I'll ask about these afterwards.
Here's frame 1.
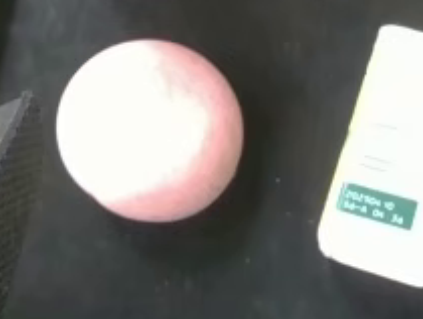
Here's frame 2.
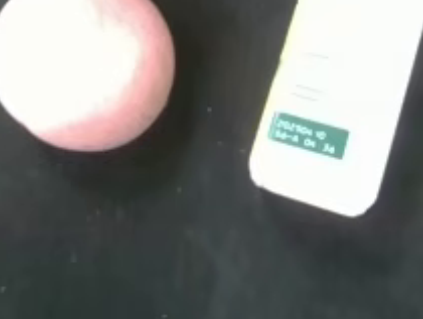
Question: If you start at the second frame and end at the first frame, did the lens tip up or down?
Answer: up

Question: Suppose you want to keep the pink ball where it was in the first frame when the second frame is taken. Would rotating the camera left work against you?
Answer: no

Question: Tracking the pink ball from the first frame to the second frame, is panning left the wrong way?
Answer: no

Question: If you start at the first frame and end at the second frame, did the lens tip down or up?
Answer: down

